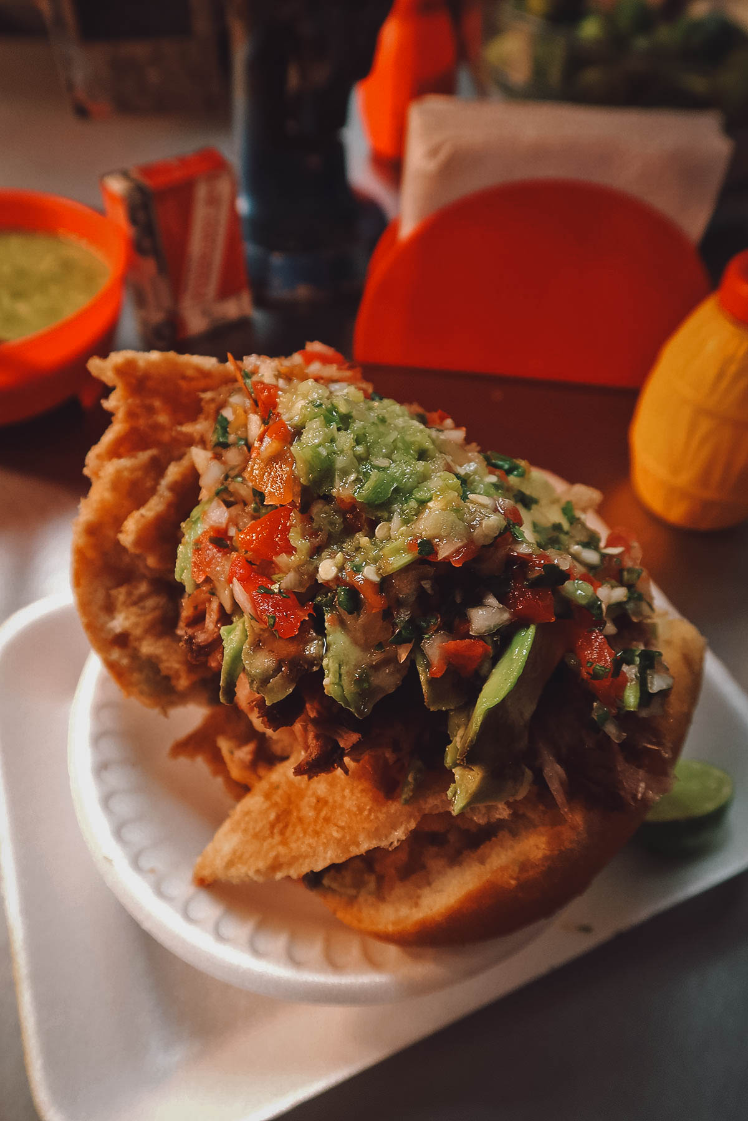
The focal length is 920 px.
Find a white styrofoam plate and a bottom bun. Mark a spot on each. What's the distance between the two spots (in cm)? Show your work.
White styrofoam plate: at (225, 922), depth: about 20.3 cm
Bottom bun: at (507, 849), depth: about 19.7 cm
Difference in the image plane: about 6.4 cm
Depth difference = 20.3 - 19.7 = 0.6 cm
Straight-line distance = sqrt(difference in the image plane^2 + depth difference^2) = sqrt(6.4^2 + 0.6^2) = 6.4 cm
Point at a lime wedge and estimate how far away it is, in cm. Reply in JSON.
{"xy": [689, 811], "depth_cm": 22.7}
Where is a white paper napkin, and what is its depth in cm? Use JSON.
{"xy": [562, 151], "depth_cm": 34.1}
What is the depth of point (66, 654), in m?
0.264
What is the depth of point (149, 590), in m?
0.226
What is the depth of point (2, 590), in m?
0.322
